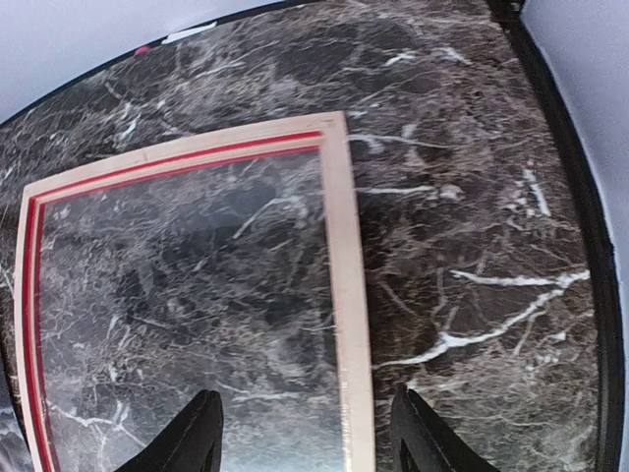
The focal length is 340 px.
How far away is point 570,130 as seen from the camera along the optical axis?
0.791 feet

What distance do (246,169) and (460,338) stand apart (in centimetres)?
19.6

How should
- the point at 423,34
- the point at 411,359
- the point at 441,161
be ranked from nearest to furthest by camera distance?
the point at 411,359 → the point at 441,161 → the point at 423,34

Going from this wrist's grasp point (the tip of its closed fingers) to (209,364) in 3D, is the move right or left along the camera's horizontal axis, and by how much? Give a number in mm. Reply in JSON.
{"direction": "left", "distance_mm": 70}

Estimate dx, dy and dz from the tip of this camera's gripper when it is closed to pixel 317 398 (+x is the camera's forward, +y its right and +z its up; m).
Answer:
(0.116, 0.008, -0.057)

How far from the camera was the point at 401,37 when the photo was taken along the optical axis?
0.833 feet

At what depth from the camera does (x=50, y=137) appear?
0.304 m

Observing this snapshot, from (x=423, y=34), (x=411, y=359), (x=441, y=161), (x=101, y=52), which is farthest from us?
(x=101, y=52)

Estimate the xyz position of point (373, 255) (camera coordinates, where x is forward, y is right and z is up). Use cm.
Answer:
(22.3, 4.6, -1.2)

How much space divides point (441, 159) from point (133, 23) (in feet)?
1.136

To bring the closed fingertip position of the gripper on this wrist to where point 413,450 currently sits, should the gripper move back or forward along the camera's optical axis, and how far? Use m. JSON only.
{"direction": "back", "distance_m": 0.018}

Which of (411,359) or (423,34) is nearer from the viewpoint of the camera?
(411,359)

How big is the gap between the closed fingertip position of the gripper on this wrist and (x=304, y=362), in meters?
0.127

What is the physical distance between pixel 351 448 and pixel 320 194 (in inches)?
6.97

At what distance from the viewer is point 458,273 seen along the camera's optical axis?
21.1 centimetres

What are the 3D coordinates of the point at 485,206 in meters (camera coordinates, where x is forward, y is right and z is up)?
(0.217, 0.128, 0.022)

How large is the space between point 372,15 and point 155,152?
233 mm

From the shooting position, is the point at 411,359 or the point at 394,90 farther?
the point at 394,90

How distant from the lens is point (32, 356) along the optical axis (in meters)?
0.249

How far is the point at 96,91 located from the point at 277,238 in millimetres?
275

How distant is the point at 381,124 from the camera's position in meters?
0.240

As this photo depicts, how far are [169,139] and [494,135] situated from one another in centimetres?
26.9

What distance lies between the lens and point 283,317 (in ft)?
0.736

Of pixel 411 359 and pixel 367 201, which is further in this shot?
pixel 367 201

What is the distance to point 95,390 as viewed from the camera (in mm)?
236

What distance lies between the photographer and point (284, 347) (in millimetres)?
220

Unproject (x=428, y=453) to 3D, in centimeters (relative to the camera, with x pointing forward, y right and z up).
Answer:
(6.6, 2.9, -5.2)
